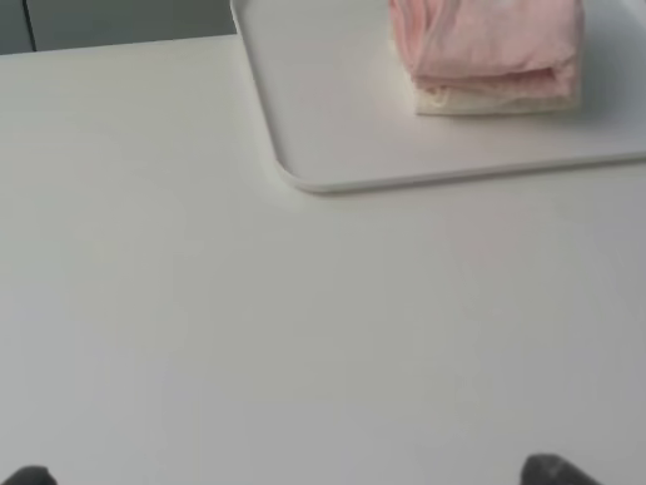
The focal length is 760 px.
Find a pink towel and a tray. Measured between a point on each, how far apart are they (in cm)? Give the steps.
Pink towel: pixel (491, 30), depth ≈ 55.5 cm
Tray: pixel (353, 139), depth ≈ 58.7 cm
Offset in the image plane ≈ 11.9 cm
Depth offset = 58.7 - 55.5 = 3.2 cm
Distance = sqrt(offset in the image plane^2 + depth offset^2) = sqrt(11.9^2 + 3.2^2) = 12.3 cm
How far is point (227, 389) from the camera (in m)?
0.443
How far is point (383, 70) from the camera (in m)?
0.643
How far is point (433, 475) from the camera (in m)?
0.416
